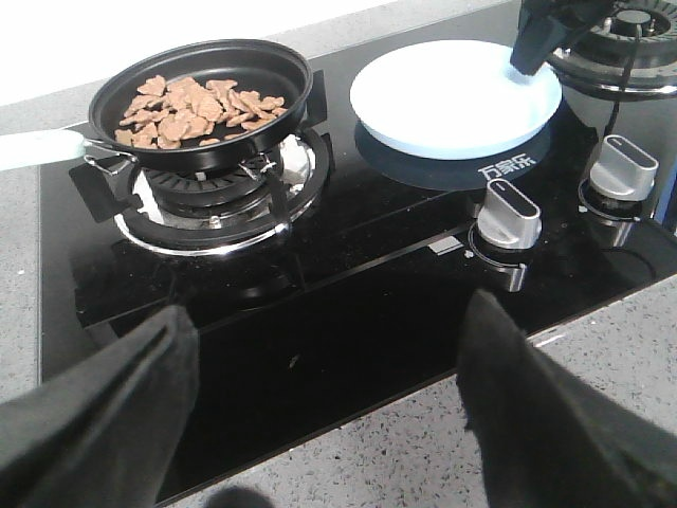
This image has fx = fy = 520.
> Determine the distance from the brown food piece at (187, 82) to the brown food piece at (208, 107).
about 6.9 centimetres
